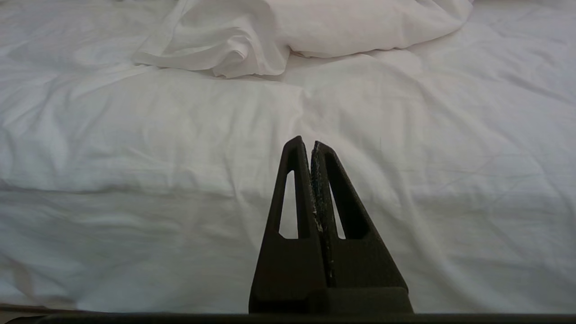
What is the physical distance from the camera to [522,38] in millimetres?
438

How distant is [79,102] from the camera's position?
31.4cm

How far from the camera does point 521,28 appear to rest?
0.477 m

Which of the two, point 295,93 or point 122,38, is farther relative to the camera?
point 122,38

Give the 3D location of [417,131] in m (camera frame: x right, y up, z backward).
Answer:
(0.125, 0.032, -0.280)

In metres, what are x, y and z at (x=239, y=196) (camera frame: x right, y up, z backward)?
(-0.046, -0.030, -0.272)

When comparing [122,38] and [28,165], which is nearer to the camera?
[28,165]

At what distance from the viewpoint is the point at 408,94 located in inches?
12.23

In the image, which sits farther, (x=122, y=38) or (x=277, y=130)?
(x=122, y=38)

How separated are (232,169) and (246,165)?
1.4cm

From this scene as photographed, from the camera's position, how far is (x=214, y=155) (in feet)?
0.913

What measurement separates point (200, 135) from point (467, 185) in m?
0.250

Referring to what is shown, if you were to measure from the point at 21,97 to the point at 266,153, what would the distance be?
29.1 cm

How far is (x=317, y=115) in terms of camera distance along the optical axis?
298mm

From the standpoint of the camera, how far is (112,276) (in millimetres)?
363

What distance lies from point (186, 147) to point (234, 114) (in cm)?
5.8

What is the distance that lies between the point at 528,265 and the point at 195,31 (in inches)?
16.38

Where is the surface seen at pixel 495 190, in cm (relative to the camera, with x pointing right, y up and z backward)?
(18.0, -2.2, -25.2)

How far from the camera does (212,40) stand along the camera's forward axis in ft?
1.052

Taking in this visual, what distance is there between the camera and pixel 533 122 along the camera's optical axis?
0.919ft

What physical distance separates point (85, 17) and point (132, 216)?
0.450m
